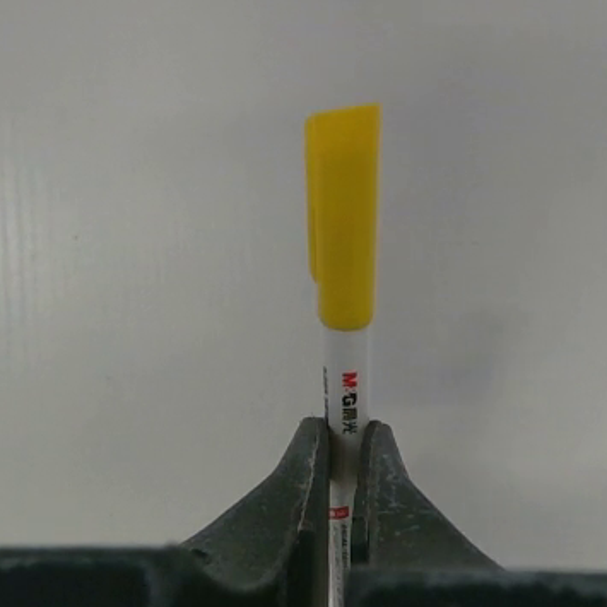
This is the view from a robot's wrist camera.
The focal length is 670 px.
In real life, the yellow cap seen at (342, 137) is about 0.04 metres long.
